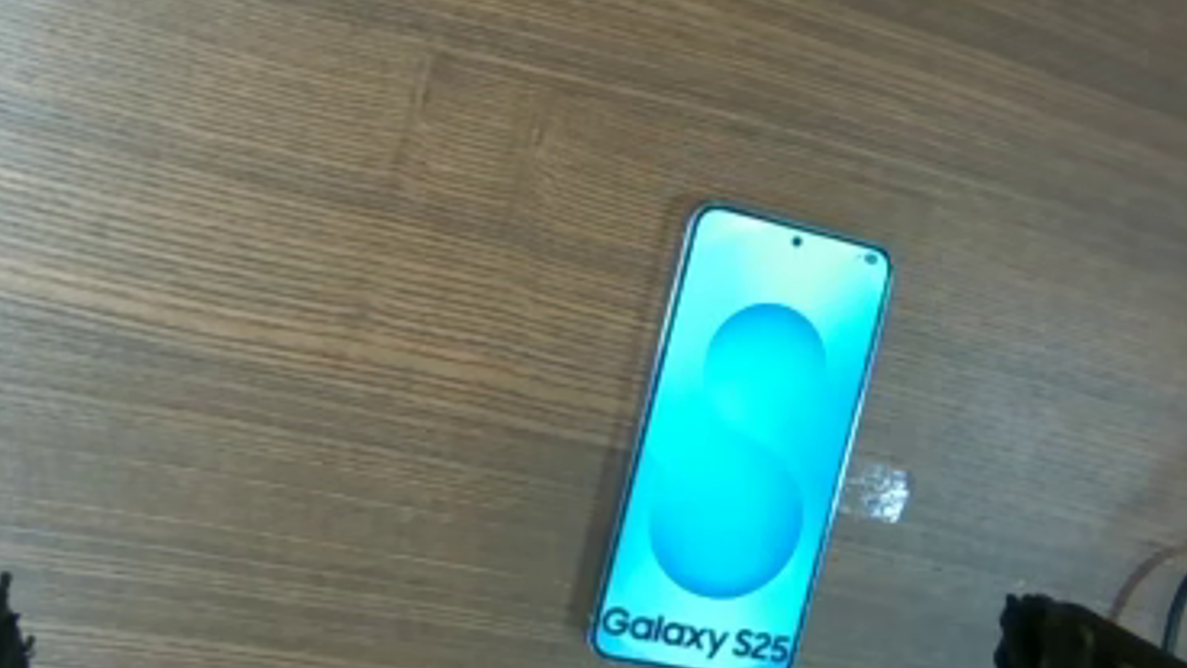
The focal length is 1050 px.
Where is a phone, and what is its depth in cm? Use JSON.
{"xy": [775, 311], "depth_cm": 32.8}
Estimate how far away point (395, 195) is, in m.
0.31
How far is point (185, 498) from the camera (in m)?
0.30
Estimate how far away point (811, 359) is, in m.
0.33
